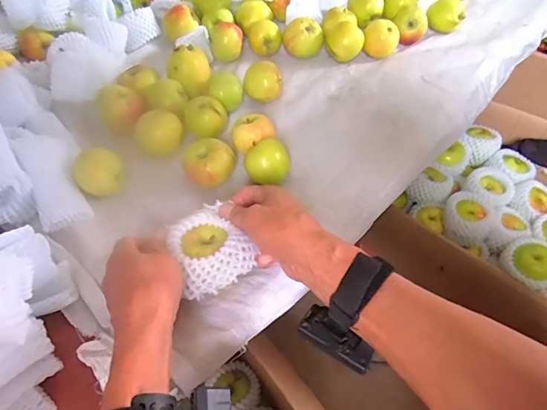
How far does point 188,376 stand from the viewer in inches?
15.17

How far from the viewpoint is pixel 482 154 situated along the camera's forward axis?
31.49 inches

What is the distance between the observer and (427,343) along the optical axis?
313 mm

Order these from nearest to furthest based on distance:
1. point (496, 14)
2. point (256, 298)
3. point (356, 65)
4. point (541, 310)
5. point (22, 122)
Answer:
1. point (256, 298)
2. point (22, 122)
3. point (541, 310)
4. point (356, 65)
5. point (496, 14)

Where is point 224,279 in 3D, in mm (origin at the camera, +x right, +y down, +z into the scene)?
(-49, 73, 418)

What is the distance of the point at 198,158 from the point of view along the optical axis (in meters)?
0.53

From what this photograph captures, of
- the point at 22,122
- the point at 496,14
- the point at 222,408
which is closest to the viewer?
the point at 222,408

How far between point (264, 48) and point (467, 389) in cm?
61.0

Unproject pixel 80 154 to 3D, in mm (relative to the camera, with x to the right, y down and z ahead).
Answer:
(-248, -64, 546)

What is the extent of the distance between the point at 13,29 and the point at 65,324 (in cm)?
55.4

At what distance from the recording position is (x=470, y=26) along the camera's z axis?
2.577 ft

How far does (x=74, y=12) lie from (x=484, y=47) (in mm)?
711

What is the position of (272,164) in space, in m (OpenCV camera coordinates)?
(-0.001, -0.051, 0.537)

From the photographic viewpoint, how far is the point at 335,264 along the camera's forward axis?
358 millimetres

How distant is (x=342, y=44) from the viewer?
2.360ft

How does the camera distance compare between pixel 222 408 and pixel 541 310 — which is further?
pixel 541 310

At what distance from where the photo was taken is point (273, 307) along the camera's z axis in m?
0.44

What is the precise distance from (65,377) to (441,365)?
1.085 feet

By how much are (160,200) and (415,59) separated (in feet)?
1.64

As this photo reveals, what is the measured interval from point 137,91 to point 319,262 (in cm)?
40.2

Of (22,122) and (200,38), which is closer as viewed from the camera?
(22,122)

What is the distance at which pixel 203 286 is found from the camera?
16.21 inches

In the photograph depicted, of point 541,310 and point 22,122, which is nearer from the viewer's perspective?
point 22,122
